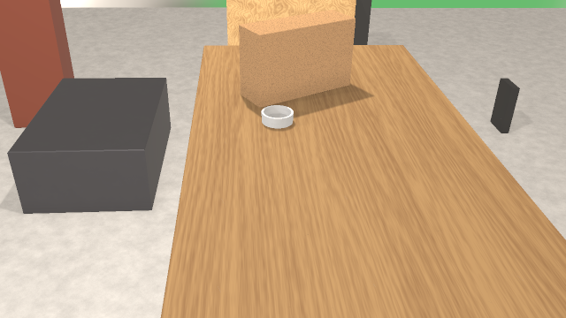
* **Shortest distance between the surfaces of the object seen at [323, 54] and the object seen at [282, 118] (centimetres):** 4.0
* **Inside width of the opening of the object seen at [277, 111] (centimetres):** 5.4
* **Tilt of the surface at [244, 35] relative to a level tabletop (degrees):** 90
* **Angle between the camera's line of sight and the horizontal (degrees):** 30
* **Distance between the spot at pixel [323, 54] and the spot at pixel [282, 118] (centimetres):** 20.6
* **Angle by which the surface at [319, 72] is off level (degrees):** 90
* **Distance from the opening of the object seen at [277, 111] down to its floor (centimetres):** 1.6
